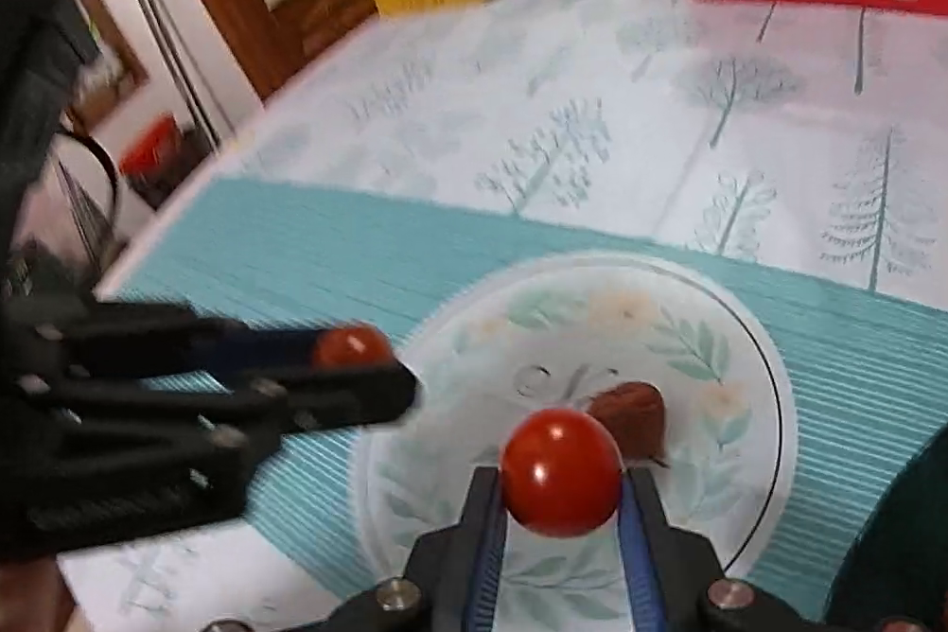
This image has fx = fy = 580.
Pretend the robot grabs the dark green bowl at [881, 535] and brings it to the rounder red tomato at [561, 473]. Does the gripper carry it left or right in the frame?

left

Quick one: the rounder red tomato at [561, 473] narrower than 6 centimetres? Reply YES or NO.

YES

